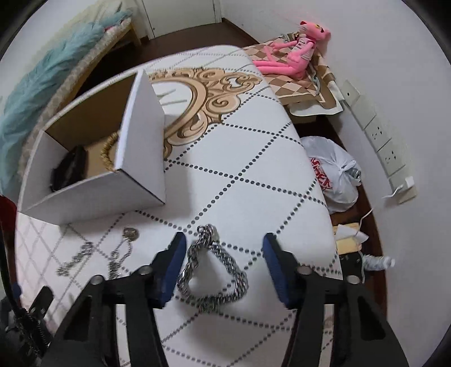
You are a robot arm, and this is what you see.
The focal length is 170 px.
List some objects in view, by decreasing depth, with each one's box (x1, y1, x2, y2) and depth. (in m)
- brown checkered cloth: [244, 38, 336, 109], 0.491 m
- white plastic bag: [300, 136, 361, 214], 0.442 m
- clear plastic bottle: [345, 167, 361, 180], 0.427 m
- gold bead bracelet: [100, 132, 119, 171], 0.176 m
- small silver chain: [108, 227, 139, 279], 0.140 m
- small silver chain: [177, 224, 248, 313], 0.136 m
- white cardboard box: [18, 70, 165, 224], 0.102 m

